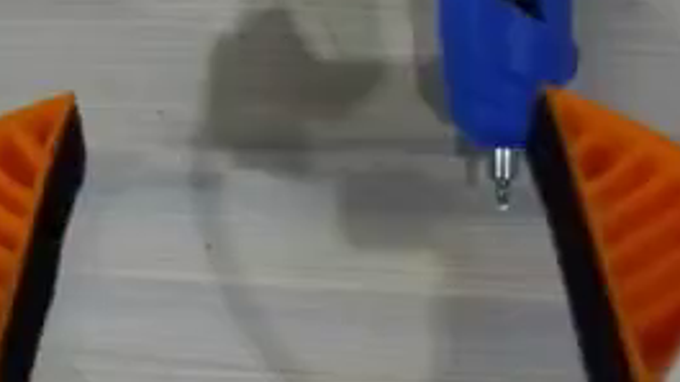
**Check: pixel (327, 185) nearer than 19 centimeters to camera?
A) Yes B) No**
B)

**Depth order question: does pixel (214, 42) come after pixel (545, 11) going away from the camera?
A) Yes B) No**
A)

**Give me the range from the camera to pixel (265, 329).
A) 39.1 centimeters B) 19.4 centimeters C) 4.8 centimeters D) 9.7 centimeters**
A)

